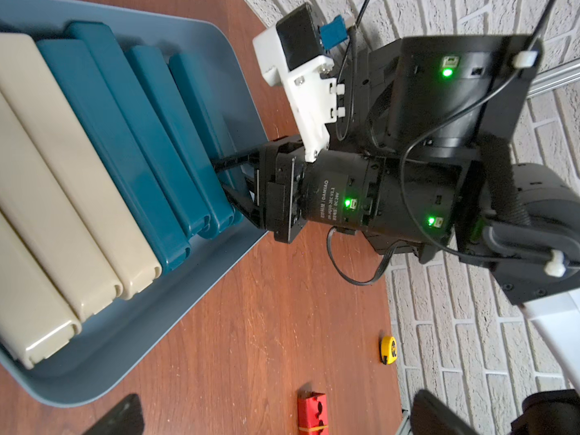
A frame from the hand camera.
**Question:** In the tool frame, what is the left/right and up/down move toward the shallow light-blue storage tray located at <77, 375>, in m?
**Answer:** Go 0.12m left and 0.05m down.

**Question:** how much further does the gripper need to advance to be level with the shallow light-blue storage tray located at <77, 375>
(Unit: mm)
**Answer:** About 47mm.

